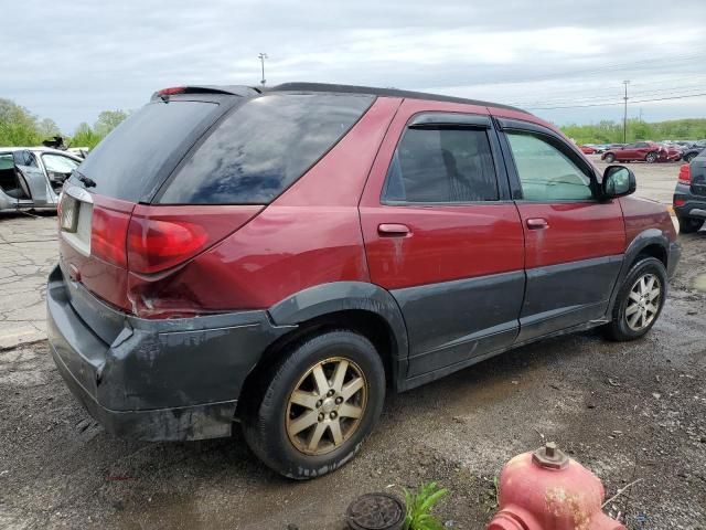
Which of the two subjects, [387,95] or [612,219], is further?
[612,219]

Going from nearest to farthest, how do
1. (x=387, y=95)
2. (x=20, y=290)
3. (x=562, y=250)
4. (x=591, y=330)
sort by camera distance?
1. (x=387, y=95)
2. (x=562, y=250)
3. (x=591, y=330)
4. (x=20, y=290)

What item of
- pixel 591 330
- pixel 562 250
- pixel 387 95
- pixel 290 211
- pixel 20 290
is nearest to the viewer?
pixel 290 211

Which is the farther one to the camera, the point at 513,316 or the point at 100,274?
the point at 513,316

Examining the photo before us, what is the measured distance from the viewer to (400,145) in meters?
2.86

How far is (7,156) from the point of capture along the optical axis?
11.4 m

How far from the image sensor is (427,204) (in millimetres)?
2902

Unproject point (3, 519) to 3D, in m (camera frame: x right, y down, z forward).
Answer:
(-1.45, 1.05, 2.44)

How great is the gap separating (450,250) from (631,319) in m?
2.24

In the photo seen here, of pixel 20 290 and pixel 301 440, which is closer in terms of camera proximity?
pixel 301 440

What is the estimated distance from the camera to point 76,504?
2545 mm

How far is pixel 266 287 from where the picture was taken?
7.72ft

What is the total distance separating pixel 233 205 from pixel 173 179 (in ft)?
0.83

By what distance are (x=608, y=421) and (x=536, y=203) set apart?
1.29 metres

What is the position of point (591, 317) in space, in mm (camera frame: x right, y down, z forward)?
(1640, 360, 4039)

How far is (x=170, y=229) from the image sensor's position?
220cm

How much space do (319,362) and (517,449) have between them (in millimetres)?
1190

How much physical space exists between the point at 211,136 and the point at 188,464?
1.58 m

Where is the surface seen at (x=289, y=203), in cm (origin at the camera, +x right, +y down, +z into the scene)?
(-26, -25, 243)

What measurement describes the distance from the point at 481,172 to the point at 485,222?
0.31m

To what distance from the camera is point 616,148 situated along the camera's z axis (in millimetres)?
43219

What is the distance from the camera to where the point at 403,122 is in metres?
2.89

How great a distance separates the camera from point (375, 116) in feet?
9.20
